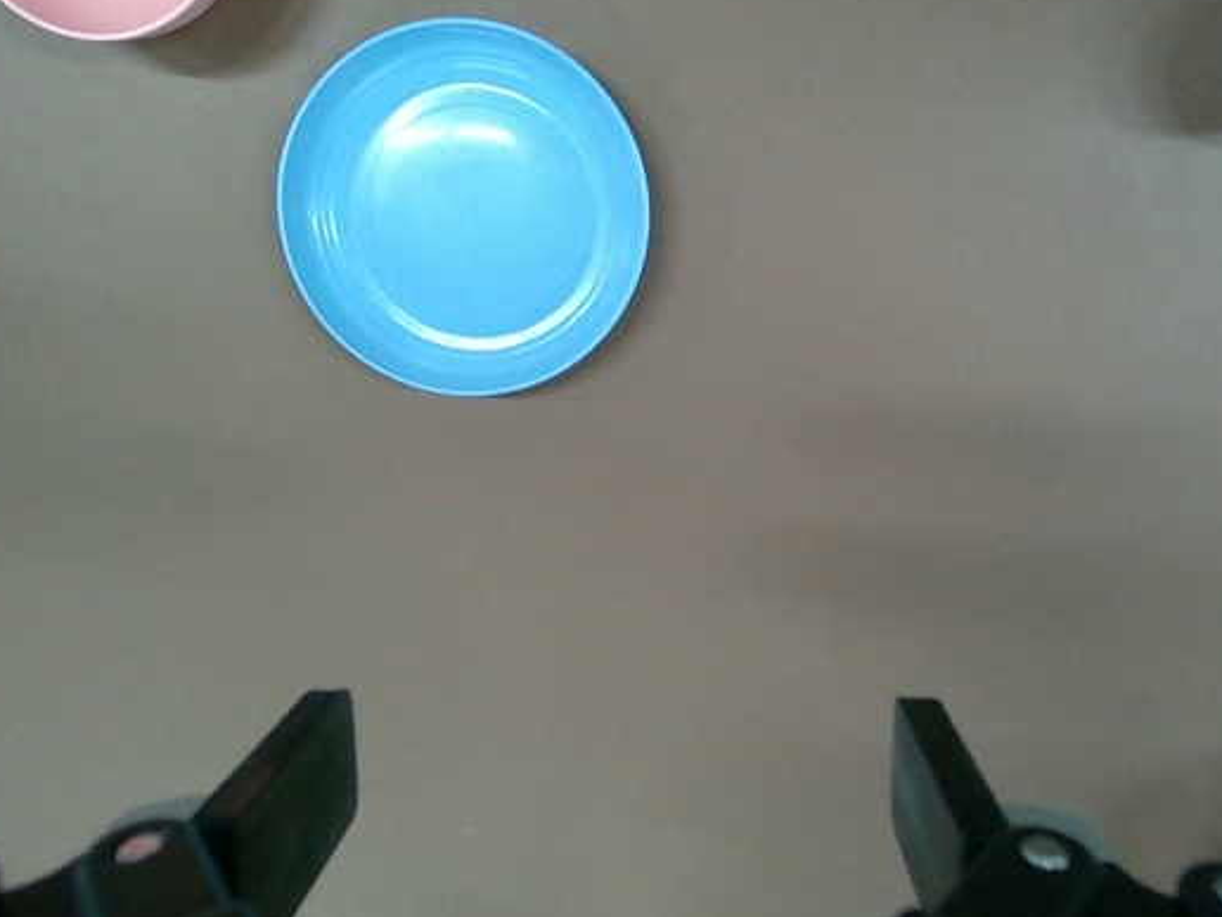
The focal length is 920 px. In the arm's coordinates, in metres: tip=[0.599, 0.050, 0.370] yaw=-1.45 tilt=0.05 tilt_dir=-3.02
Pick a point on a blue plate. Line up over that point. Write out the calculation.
Blue plate: pixel (462, 197)
Spot straight below the gripper: (667, 382)
Gap right in the picture ~ -0.111 m
Gap up in the picture ~ 0.105 m
Picture right, in the arm's axes = (cos(yaw), sin(yaw)) = (cos(-1.45), sin(-1.45)) = (0.121, -0.993)
Picture up, in the arm's axes = (-sin(yaw), cos(yaw)) = (0.993, 0.121)
Move = gap right * picture right + gap up * picture up = -0.111 * (0.121, -0.993) + 0.105 * (0.993, 0.121) = (0.091, 0.123) m
New position = tip + move = (0.599, 0.050) + (0.091, 0.123) = (0.690, 0.173) m
Length of the move = sqrt(0.091**2 + 0.123**2) = 0.153 m
Lined up already (within 0.02 m)? 0.153 >= 0.02, so no
